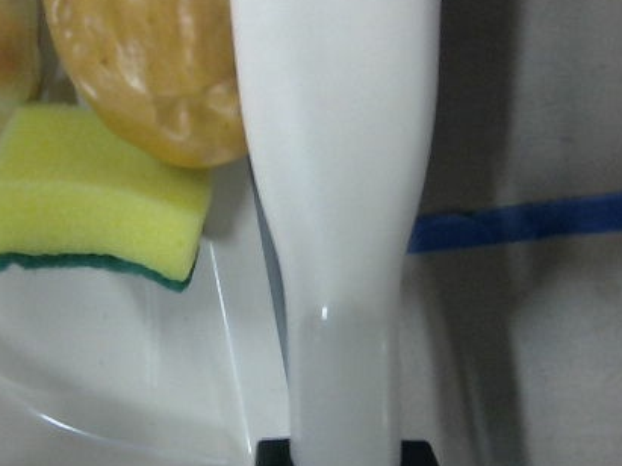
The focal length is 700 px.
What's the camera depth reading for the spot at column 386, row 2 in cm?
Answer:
12.7
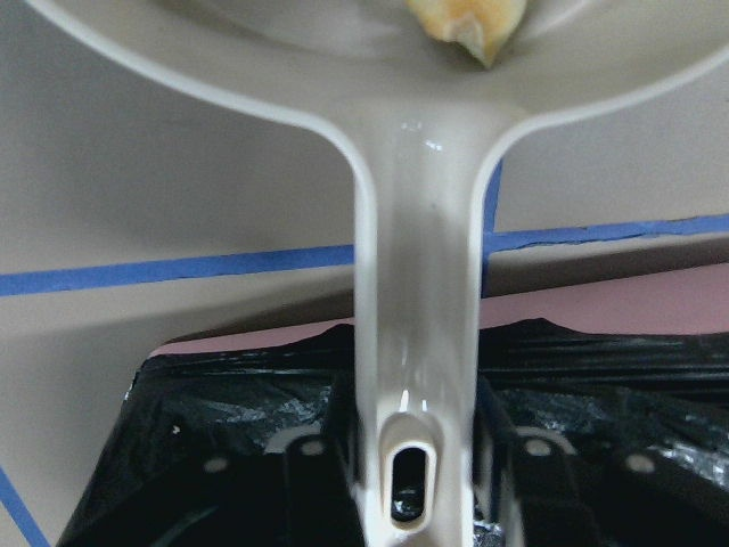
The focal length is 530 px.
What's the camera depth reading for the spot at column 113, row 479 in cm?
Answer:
15.1
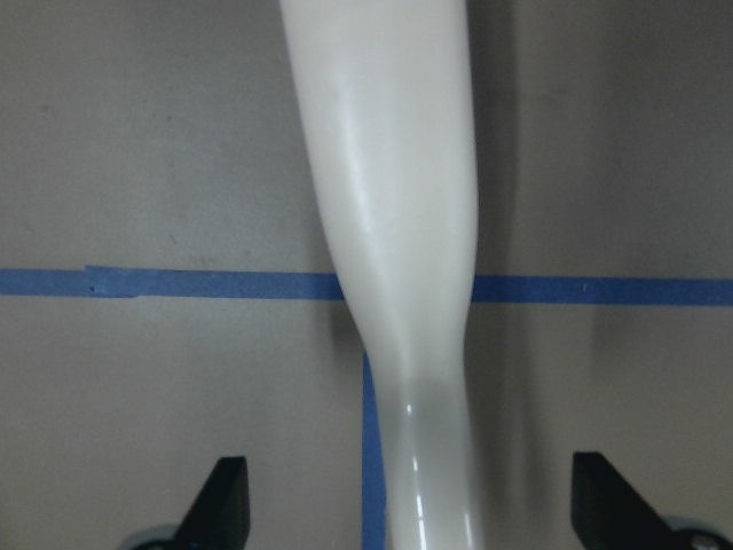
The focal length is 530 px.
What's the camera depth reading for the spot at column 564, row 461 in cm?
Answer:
20.6
